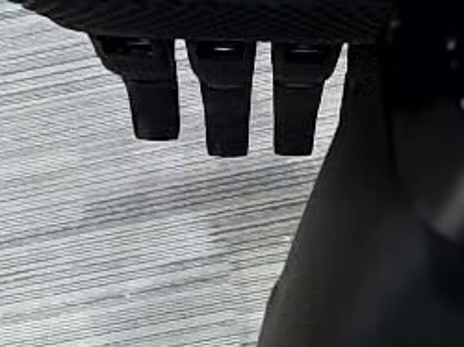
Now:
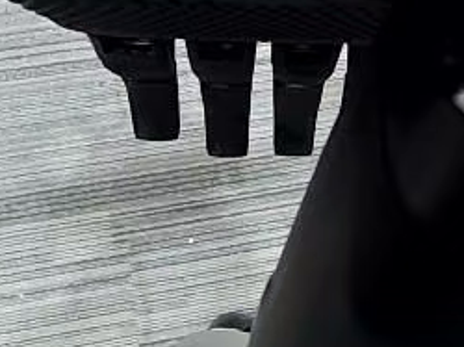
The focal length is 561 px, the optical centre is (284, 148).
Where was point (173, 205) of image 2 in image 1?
[268, 203]
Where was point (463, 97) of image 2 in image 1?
on the gripper
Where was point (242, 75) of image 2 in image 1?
on the gripper
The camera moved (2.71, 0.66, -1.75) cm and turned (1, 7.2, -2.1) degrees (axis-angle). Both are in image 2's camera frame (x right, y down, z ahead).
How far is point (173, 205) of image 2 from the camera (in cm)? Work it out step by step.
In image 1: (268, 203)
Lens distortion: small
With the camera's turn undone = (268, 203) rotated by (-1, -7.2, 2.1) degrees = (195, 212)
Disparity in x = 195 - 173 = 22 px
Pixels from centre = 195 - 284 = -89 px
Depth = (focal length · move right - pixels from centre · move ahead) / disparity = (561 · 2.71 - (-89) · (-1.75)) / 22 = (1520.31 - 155.75) / 22 = 1364.56 / 22 = 62.0 cm
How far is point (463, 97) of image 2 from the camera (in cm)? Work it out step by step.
In image 1: it moves with the camera, so can't triangulate
Depth by eye ≈ 5.9 cm
